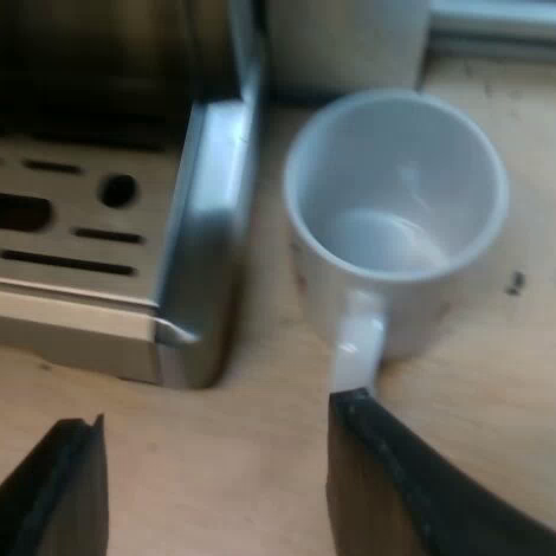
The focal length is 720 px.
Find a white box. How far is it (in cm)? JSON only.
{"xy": [343, 41], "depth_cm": 36.1}
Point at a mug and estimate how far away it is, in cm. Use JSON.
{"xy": [393, 201], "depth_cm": 35.4}
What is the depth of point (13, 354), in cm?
37.5
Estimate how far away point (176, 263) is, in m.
0.32
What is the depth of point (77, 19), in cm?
32.2
